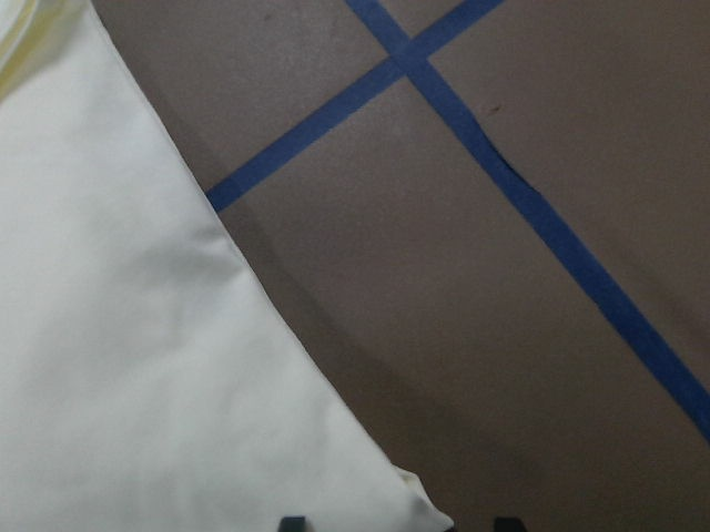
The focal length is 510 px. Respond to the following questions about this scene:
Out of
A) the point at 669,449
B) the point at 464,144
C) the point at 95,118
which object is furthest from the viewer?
the point at 95,118

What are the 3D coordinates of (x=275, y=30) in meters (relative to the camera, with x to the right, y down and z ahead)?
(-0.033, -0.095, 0.209)

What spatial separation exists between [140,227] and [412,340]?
0.108 m

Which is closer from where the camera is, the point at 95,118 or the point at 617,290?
the point at 617,290

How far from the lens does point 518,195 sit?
0.594 feet

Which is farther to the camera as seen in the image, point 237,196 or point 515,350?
point 237,196

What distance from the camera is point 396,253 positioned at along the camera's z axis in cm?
18.5

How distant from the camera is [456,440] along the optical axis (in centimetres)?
17.0

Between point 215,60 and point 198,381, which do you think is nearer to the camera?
point 198,381

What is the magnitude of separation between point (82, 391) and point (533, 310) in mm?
160

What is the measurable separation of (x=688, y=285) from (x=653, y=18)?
98 millimetres

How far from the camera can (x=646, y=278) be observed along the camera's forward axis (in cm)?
17.0

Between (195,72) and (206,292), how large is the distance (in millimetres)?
94

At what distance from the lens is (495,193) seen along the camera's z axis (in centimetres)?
18.3

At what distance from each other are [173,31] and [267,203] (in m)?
0.090

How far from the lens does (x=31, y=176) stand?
203 mm

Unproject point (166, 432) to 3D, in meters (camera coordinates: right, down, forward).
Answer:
(-0.065, 0.058, 0.176)

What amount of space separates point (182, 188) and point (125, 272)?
37 mm

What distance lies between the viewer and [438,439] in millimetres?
171

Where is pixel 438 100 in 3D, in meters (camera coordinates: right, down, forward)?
(0.031, -0.062, 0.192)

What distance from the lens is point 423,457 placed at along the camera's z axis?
17.1cm

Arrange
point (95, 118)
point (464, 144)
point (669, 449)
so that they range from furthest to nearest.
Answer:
point (95, 118) > point (464, 144) > point (669, 449)

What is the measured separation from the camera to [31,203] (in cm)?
20.0
